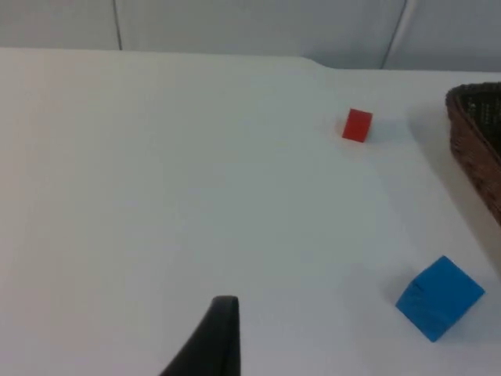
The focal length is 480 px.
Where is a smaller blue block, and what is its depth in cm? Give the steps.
Pixel: (442, 293)
Endpoints: (413, 322), (463, 272)
Apparent span = sqrt((463 - 413)^2 + (322 - 272)^2) = 71 px
Real span: about 6.6 cm
Distance from the camera = focal length * real span / apparent span = 480 * 6.6 / 71 = 44.6 cm
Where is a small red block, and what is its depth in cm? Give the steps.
Pixel: (357, 127)
Endpoints: (353, 139), (361, 111)
Apparent span = sqrt((361 - 353)^2 + (139 - 111)^2) = 29 px
Real span: about 3.6 cm
Distance from the camera = focal length * real span / apparent span = 480 * 3.6 / 29 = 59.6 cm
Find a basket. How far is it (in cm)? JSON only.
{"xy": [473, 105], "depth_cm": 59.8}
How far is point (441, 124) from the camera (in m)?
0.65
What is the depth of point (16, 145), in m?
0.56
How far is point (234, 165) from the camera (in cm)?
56.9
